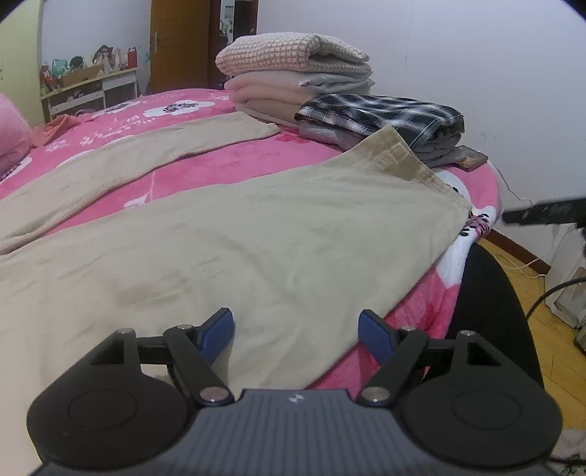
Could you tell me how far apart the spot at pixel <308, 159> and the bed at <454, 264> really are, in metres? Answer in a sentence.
The estimated distance from the bed at <454, 264> to the spot at pixel <308, 159> is 0.248 m.

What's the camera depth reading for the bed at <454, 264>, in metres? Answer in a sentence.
The camera sees the bed at <454, 264> at a depth of 0.233 m.

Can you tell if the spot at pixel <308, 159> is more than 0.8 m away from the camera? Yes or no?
No.

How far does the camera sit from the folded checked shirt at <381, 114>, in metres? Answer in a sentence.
The folded checked shirt at <381, 114> has a depth from the camera of 0.392 m.

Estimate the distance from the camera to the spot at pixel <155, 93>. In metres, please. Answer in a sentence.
The spot at pixel <155, 93> is at a depth of 1.842 m.

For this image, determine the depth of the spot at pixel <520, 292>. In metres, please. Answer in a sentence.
Relative to the camera, the spot at pixel <520, 292> sits at a depth of 1.048 m.

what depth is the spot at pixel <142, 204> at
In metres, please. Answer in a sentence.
The z-distance from the camera to the spot at pixel <142, 204> is 0.270 m.

